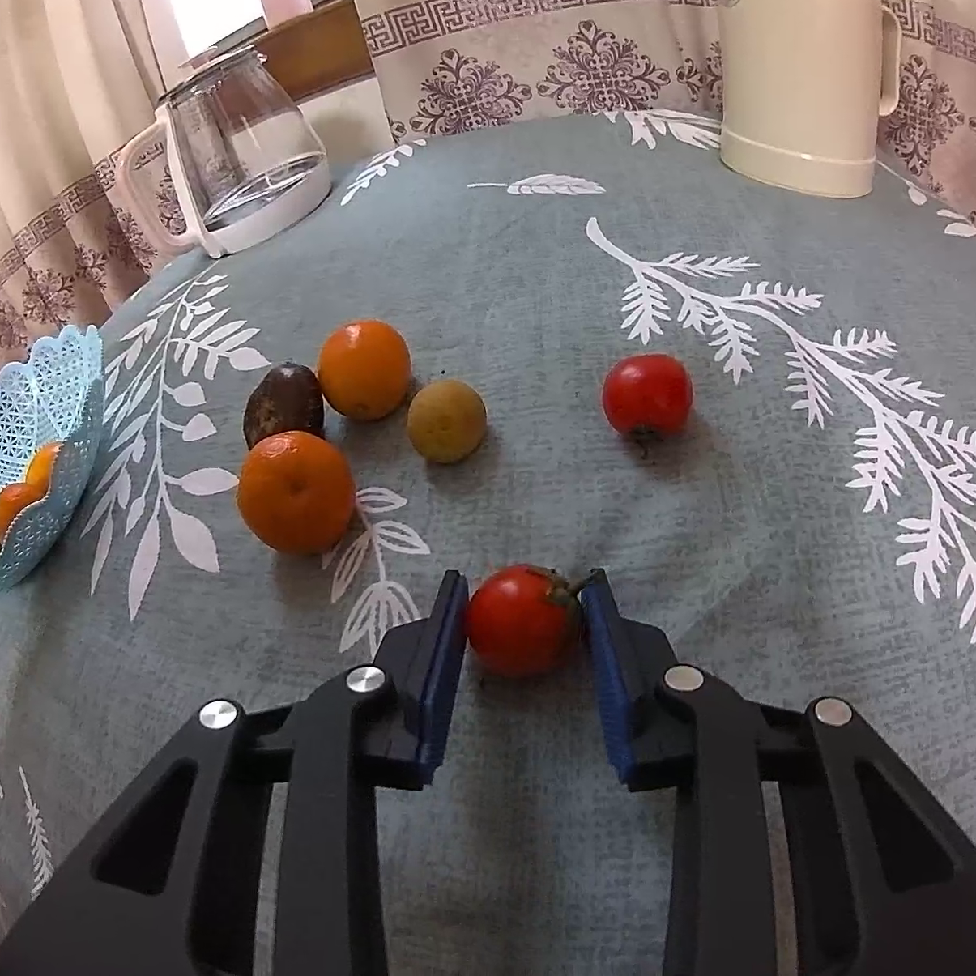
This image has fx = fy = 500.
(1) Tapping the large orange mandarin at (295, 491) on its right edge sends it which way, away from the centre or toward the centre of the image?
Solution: away from the centre
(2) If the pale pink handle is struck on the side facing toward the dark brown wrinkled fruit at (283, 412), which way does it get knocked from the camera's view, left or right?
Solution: left
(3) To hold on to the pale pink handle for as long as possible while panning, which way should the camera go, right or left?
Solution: left
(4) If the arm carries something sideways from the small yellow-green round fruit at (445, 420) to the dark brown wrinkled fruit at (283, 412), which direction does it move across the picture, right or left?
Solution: left
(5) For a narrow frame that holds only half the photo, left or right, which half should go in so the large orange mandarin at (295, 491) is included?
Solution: left
